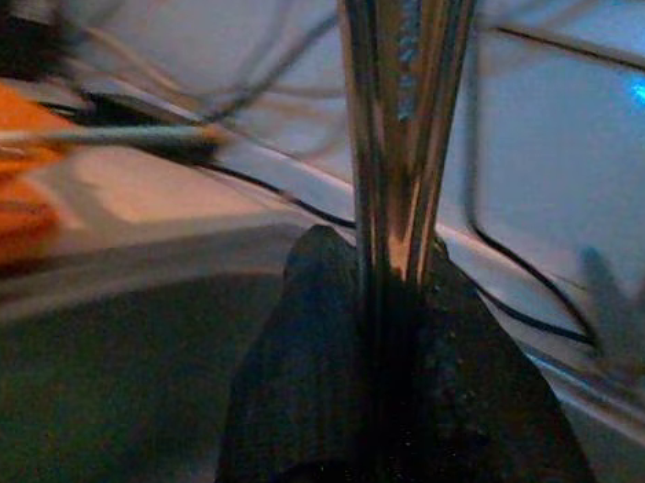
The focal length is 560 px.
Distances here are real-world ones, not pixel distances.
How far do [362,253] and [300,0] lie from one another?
457mm

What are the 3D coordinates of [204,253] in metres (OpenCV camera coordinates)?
(-0.078, 0.008, 0.367)

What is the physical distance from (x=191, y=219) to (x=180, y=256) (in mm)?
64

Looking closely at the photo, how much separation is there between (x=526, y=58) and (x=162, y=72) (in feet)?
1.219

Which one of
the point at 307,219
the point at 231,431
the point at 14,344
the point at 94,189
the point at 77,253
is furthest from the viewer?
the point at 307,219

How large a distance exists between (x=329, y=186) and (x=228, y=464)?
44.9cm

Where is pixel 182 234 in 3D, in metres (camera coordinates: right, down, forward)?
(-0.096, -0.005, 0.376)

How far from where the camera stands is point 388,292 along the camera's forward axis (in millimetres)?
69

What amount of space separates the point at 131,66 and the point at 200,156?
0.537 feet

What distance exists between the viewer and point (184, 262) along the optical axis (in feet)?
1.144

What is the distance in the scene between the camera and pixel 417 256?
0.219ft

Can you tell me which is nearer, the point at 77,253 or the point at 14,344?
the point at 14,344

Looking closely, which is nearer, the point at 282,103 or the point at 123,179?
the point at 123,179

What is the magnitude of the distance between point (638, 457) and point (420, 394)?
1.065 feet

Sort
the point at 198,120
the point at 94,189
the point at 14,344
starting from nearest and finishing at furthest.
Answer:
the point at 14,344, the point at 94,189, the point at 198,120

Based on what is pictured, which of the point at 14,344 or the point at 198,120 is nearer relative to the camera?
the point at 14,344

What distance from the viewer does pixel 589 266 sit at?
32.9cm

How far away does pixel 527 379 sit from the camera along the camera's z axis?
6.2cm

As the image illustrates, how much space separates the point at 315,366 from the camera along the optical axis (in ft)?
0.202

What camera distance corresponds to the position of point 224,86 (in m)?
0.535

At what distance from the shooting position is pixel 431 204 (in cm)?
6.5

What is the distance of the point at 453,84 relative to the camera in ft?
0.202

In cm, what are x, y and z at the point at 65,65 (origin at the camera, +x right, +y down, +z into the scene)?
(-30.6, -21.0, 64.8)
